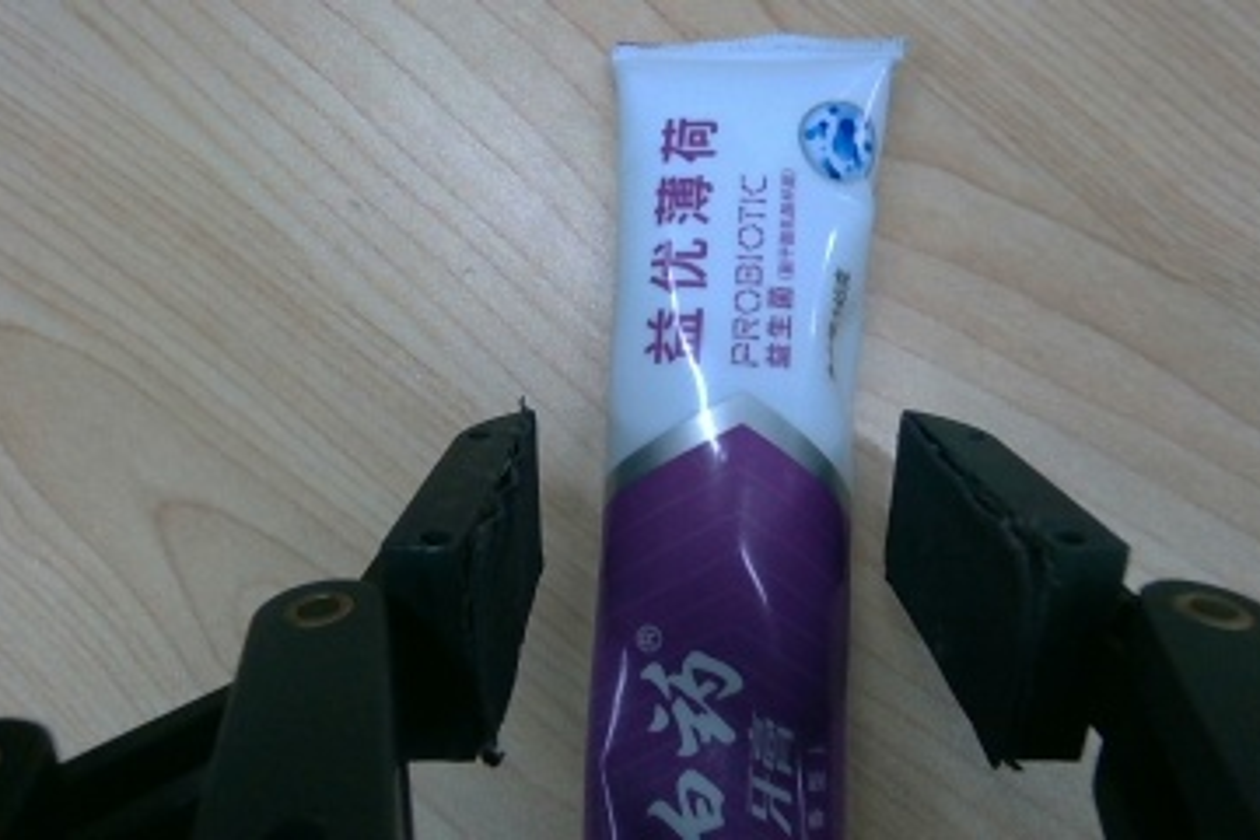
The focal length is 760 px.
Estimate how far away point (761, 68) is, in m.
0.115
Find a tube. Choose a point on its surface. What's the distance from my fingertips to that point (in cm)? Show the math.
Where the fingertips would meet: at (713, 464), depth ≈ 11.2 cm
Tube: at (750, 113), depth ≈ 11.1 cm
Ahead = object depth - fingertip depth = 11.1 - 11.2 = -0.1 cm
Right of the fingertips ≈ 0.5 cm
Down from the fingertips ≈ -5.1 cm
Straight-line distance = √(ahead² + right² + down²) = √((-0.1)² + 0.5² + (-5.1)²) = 5.1 cm
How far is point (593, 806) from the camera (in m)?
0.100
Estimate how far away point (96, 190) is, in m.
0.133
